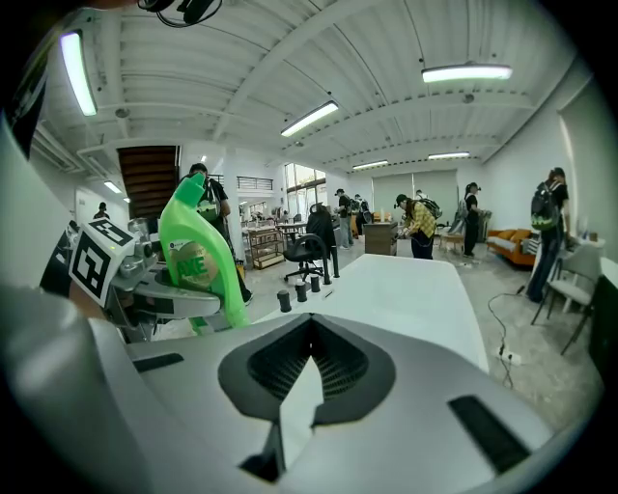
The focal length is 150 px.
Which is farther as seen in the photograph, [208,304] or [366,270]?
[366,270]

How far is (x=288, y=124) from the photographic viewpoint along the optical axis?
2.48 meters

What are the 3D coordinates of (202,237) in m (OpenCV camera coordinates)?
(-0.130, -0.007, 0.150)

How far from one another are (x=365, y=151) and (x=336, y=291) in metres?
4.70

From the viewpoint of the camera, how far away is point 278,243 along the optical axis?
10.236ft

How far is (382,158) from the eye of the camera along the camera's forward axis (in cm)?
412.5

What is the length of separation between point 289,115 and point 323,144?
5.020ft

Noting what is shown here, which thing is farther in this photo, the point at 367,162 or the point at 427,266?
the point at 367,162

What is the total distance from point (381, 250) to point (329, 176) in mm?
3729

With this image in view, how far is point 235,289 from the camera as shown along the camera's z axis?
0.571ft

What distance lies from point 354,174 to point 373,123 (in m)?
2.80

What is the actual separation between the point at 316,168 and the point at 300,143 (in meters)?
1.90

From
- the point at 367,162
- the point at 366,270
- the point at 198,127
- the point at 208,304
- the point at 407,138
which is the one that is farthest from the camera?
the point at 367,162

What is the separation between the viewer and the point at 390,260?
1102 millimetres

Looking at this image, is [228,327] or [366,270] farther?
[366,270]

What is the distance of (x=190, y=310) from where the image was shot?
0.417ft

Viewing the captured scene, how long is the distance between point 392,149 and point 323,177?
2.42 metres

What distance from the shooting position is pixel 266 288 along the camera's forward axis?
1960 millimetres

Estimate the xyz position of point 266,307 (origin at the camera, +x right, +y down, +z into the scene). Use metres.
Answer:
(-0.522, 0.732, 1.551)

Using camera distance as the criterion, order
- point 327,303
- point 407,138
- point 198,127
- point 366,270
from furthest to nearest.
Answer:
point 407,138 > point 198,127 > point 366,270 > point 327,303

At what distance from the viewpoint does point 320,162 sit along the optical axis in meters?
4.63

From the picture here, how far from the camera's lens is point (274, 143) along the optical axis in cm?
319.7

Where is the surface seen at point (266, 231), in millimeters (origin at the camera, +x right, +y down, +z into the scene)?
(-947, -263, 3013)
